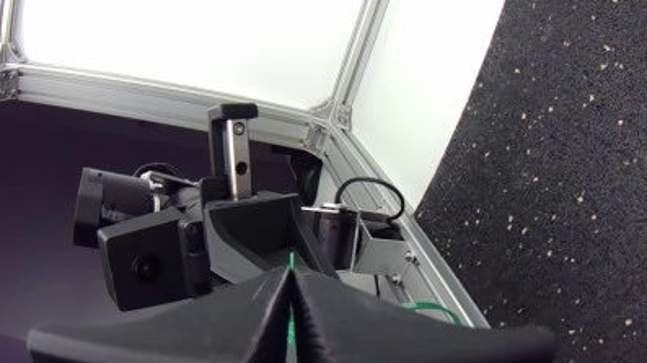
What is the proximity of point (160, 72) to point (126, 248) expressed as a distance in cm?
62.1

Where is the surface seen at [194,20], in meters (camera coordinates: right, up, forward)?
(-0.249, 0.319, 0.649)

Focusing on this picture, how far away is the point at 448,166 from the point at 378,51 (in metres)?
0.345

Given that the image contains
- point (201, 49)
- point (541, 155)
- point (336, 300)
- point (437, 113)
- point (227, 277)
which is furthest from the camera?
point (201, 49)

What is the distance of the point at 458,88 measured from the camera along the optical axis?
46.5cm

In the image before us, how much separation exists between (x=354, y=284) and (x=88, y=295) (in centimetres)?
105.3

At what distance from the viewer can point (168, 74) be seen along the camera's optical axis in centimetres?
68.9

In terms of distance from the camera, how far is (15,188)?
1.245 metres

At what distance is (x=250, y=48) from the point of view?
0.709m

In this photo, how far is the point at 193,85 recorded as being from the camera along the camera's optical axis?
716 mm

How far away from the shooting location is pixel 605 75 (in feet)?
0.817

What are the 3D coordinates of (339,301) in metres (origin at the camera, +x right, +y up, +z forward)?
(0.004, -0.025, 0.073)

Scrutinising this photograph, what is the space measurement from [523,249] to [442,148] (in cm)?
19.8

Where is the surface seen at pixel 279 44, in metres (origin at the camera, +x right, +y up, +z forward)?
(-0.087, 0.281, 0.721)

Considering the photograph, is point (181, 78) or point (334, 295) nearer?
point (334, 295)

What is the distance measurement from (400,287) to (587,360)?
26.9cm

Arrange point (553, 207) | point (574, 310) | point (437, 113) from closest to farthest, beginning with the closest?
point (574, 310) < point (553, 207) < point (437, 113)

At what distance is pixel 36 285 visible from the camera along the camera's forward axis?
1.017m

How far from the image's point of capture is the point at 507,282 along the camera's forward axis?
1.088 feet

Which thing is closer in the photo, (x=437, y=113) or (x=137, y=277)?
(x=137, y=277)

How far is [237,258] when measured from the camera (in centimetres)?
14.8

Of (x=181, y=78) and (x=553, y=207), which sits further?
(x=181, y=78)

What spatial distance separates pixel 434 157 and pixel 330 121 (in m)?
0.320
